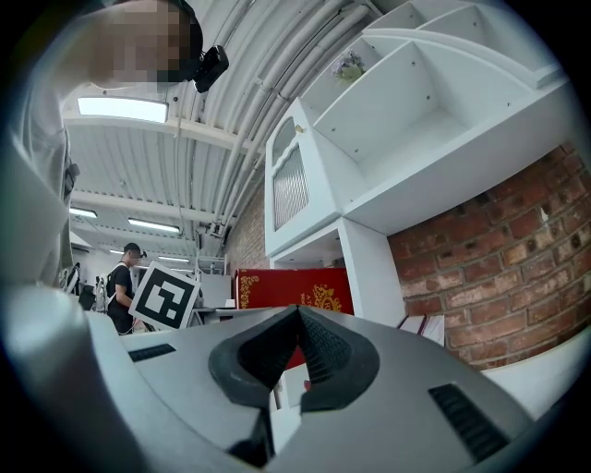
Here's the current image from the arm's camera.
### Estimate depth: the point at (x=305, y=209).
306 millimeters

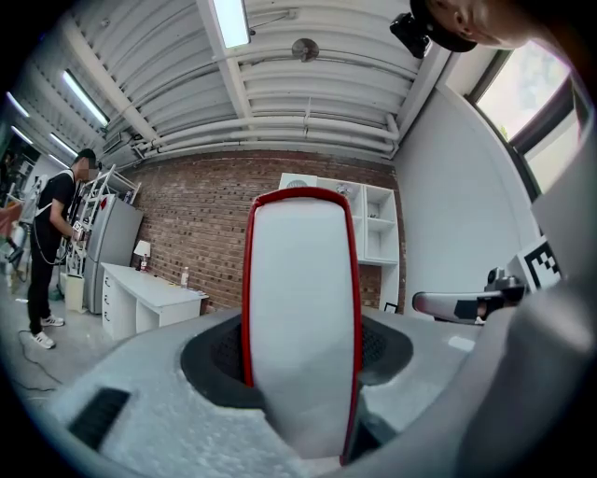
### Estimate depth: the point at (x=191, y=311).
967 millimeters

